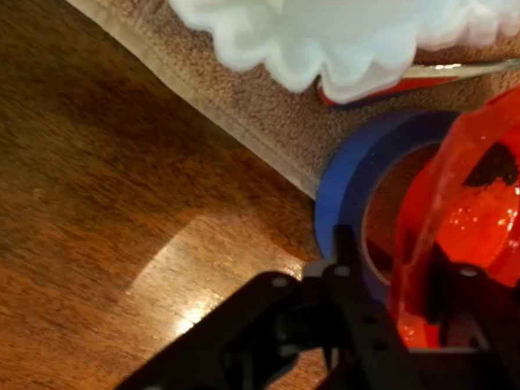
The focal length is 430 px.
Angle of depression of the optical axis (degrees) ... 69
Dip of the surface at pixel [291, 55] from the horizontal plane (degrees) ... 40
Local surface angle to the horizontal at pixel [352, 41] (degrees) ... 36
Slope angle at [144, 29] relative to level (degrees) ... 4
